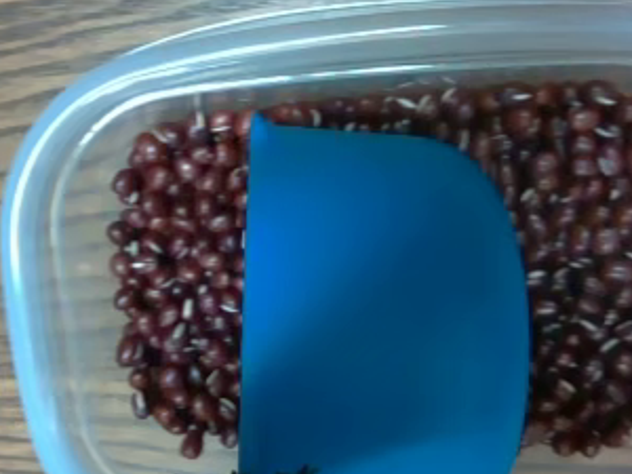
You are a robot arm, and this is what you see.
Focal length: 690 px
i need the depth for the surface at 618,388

about 164 mm

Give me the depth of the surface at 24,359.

about 140 mm

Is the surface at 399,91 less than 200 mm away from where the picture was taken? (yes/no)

yes

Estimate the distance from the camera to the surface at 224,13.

about 196 mm

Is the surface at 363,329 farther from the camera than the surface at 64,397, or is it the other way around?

the surface at 64,397

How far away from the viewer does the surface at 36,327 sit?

about 139 mm

